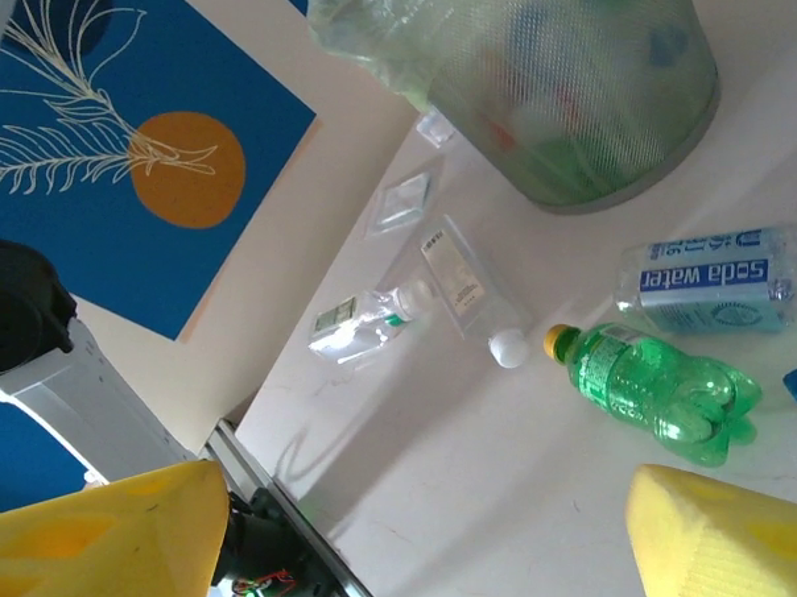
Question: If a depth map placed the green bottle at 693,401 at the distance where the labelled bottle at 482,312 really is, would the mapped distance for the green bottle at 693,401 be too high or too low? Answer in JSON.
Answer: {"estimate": "too high"}

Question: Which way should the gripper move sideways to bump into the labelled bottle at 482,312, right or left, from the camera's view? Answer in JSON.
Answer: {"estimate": "right"}

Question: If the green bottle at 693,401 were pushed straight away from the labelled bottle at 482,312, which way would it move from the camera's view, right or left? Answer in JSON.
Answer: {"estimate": "right"}

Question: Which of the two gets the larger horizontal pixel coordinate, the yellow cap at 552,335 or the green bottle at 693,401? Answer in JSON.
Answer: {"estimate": "the green bottle"}

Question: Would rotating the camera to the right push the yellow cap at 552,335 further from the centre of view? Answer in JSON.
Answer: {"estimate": "no"}

